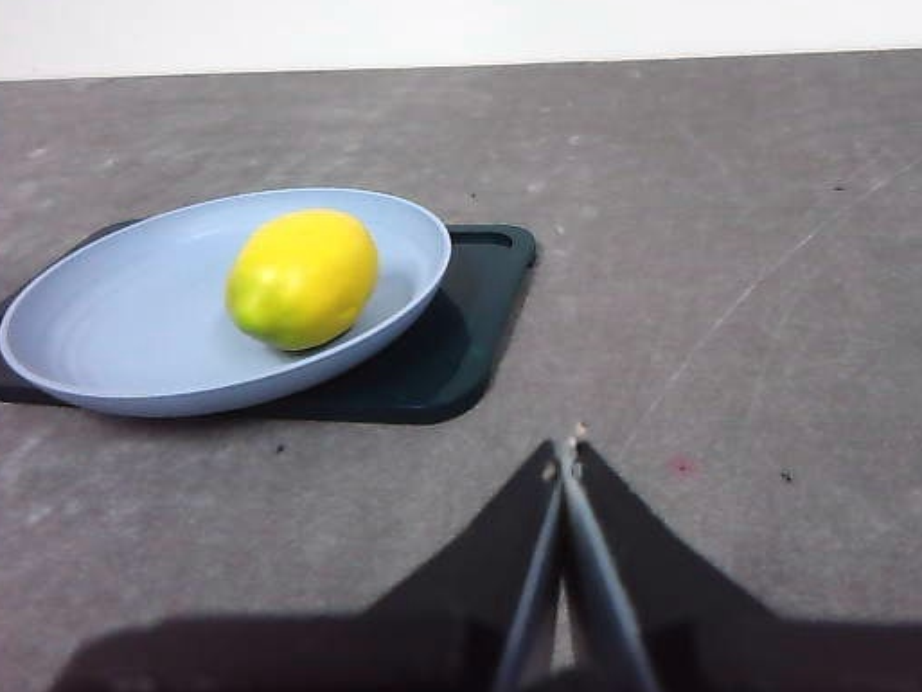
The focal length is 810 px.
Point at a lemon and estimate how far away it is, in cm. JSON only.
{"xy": [302, 277], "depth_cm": 33.9}
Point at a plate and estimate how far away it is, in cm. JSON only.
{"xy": [101, 335], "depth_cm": 38.5}
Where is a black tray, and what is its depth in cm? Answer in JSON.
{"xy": [462, 347], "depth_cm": 36.8}
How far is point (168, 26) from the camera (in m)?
0.794
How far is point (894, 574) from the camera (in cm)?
25.7
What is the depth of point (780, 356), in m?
0.356
